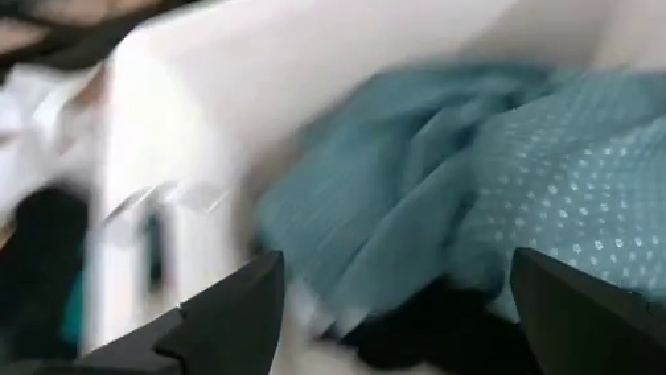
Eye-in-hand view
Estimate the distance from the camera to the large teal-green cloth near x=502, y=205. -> ~23.4 centimeters
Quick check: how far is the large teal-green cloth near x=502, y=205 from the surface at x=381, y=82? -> ~14.0 centimeters
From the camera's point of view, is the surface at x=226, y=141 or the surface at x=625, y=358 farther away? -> The surface at x=226, y=141
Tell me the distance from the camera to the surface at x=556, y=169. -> ~22.8 centimeters
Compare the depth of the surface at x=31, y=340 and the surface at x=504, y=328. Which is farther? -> The surface at x=31, y=340
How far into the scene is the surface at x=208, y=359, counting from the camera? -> ~6.3 centimeters
